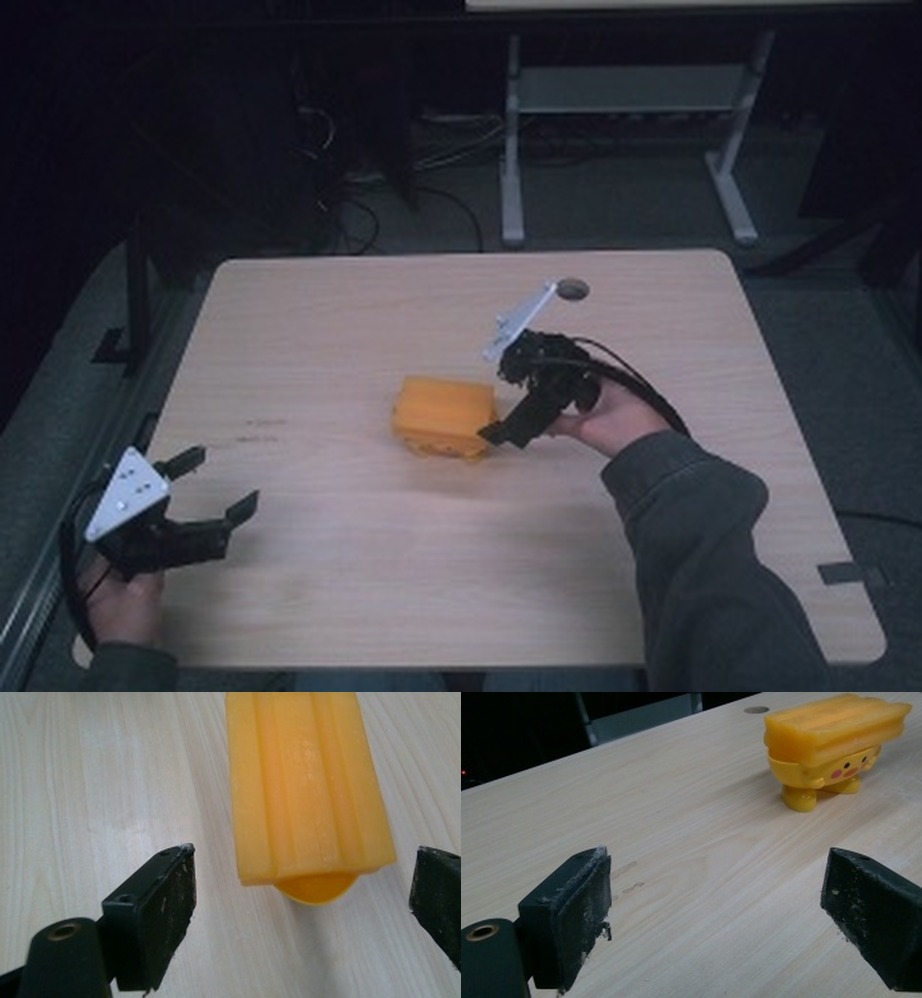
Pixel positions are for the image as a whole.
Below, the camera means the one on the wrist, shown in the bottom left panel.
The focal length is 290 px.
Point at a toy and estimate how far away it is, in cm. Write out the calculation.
Location: (305, 780)
Edges: (233, 796), (377, 785)
Size in the image = sqrt((377 - 233)**2 + (796 - 785)**2) = 144 px
Actual size ~ 6.9 cm
Depth = focal length * actual size / size in the image = 290 * 6.9 / 144 = 13.9 cm
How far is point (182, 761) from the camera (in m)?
0.237
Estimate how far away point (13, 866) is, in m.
0.204
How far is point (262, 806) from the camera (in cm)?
13.4
